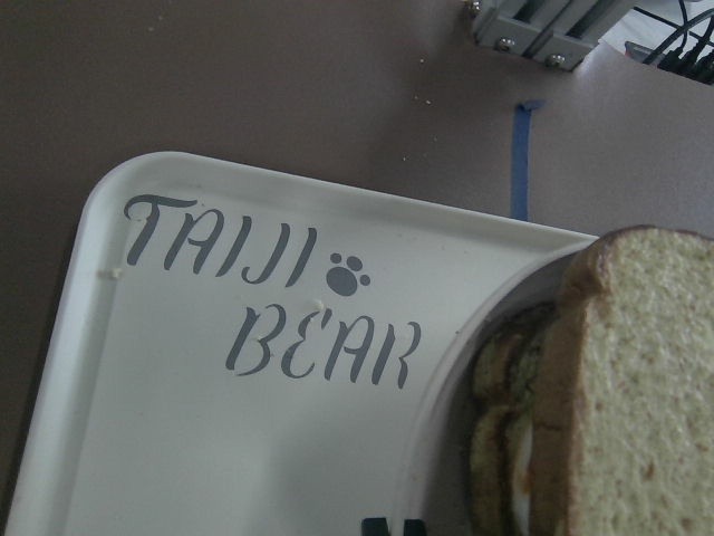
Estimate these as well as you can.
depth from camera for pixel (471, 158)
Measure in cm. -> 27.3 cm
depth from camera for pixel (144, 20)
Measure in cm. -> 24.1 cm
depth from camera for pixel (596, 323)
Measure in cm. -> 11.8 cm
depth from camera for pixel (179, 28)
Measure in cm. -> 24.5 cm
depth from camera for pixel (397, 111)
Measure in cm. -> 26.8 cm
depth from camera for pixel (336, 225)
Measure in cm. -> 24.0 cm
